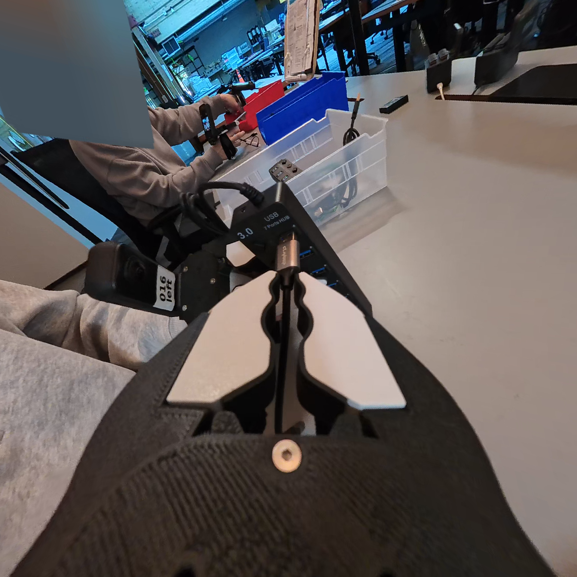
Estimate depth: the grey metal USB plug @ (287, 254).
15.1 centimeters
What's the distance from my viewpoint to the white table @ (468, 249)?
27.5 centimeters
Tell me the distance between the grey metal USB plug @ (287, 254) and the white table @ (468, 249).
24.1 centimeters
